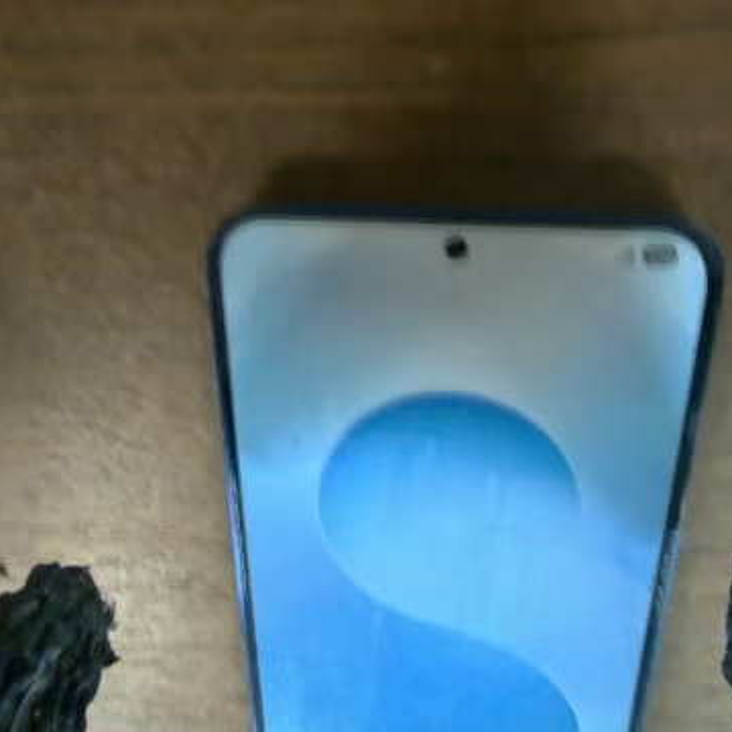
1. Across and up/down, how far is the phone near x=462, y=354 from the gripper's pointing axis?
Right 0.7 cm; up 2.8 cm
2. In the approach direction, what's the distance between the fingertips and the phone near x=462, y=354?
2.3 cm
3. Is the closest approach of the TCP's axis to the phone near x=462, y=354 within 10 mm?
No
